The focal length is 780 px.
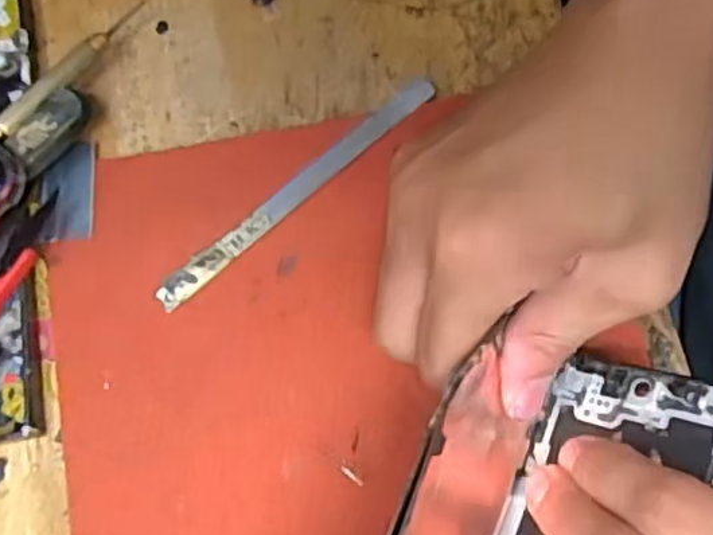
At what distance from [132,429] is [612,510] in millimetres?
155

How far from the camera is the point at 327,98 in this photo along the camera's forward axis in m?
0.30

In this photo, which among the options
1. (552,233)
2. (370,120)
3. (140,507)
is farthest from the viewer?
(370,120)

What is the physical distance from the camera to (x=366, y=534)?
0.25 metres

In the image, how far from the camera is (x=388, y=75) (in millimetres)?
303

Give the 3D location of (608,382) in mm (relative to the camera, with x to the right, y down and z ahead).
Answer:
(80, 36, 247)

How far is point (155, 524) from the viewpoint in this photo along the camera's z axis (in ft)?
0.84

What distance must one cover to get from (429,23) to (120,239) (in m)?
0.15

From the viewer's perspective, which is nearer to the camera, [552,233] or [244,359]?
[552,233]

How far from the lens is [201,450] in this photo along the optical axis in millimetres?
264

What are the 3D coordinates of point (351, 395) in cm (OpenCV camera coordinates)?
(-0.2, 4.4, 26.6)

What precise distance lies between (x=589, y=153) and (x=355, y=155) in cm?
10.9

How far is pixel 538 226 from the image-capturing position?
19.7 cm

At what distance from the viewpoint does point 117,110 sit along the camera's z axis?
299 mm

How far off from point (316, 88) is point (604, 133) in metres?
0.13

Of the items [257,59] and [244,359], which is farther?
[257,59]

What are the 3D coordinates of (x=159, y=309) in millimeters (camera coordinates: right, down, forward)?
(-68, 15, 272)

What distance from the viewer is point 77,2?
1.016 ft

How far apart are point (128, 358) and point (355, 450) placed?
0.274 ft

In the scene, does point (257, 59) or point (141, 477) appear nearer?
point (141, 477)

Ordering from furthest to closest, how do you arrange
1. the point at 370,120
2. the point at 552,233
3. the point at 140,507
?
the point at 370,120 → the point at 140,507 → the point at 552,233

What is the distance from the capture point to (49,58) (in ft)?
1.00

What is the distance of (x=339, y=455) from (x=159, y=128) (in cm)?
13.9
